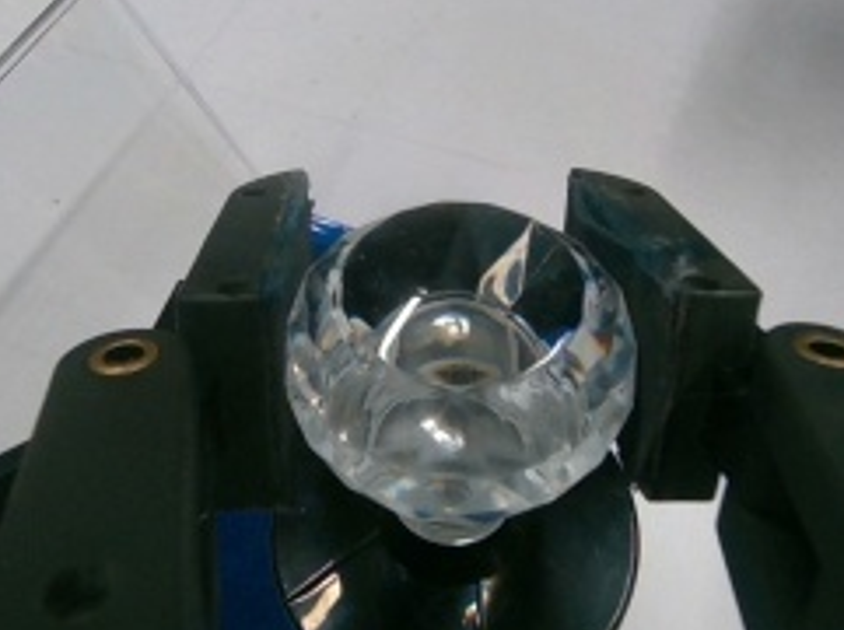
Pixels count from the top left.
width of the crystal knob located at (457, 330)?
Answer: ~4.1 cm.
